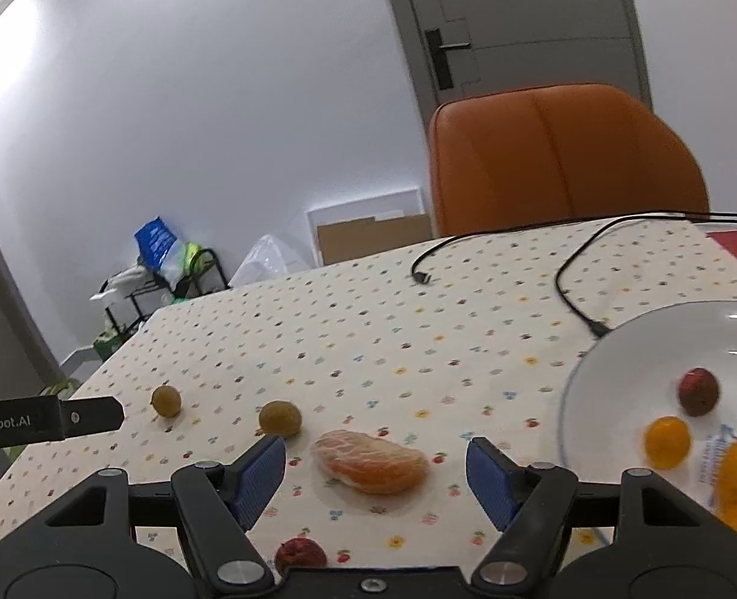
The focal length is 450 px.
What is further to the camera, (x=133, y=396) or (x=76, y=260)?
(x=76, y=260)

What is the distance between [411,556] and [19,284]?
287.3 centimetres

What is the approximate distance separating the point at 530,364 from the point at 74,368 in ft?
9.481

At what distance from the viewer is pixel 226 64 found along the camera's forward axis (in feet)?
5.045

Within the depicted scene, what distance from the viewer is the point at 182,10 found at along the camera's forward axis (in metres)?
1.437

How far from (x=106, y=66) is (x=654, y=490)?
2252 mm

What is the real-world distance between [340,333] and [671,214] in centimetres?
40.5

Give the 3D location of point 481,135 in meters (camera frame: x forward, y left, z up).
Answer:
(0.573, -0.153, 0.228)

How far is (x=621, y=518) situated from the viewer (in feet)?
0.208

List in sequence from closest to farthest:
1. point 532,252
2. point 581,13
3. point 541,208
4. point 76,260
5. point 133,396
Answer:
point 133,396 → point 532,252 → point 541,208 → point 581,13 → point 76,260

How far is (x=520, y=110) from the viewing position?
1.990 ft

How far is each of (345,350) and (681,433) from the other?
0.833 feet

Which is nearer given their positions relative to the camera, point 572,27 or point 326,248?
point 572,27

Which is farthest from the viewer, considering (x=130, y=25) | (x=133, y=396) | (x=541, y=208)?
(x=130, y=25)

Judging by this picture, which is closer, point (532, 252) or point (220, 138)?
point (532, 252)

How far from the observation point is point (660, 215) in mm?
426

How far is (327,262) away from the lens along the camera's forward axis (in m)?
1.779

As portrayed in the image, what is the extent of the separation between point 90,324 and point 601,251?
2.642 m

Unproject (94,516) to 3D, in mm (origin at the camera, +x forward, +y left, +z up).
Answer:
(70, 56, -42)

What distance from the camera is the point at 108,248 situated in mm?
2011

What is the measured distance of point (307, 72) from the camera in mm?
1520

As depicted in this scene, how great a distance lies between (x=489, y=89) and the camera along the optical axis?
1.435m

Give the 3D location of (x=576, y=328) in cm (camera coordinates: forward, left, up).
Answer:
(29.4, -14.8, -1.9)
